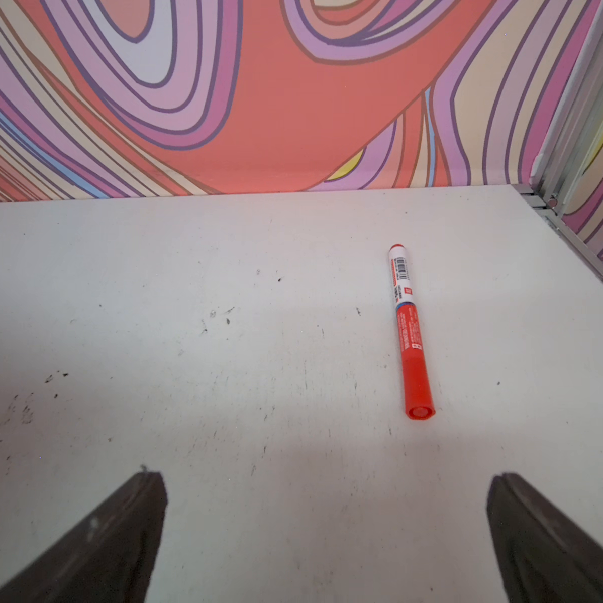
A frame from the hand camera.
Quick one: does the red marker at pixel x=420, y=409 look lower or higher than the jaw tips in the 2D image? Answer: higher
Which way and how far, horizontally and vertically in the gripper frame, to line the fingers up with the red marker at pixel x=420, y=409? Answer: right: 1.9 inches; down: 2.0 inches
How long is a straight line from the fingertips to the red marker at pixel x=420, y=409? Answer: about 4.3 inches
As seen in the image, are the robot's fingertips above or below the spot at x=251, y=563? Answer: above
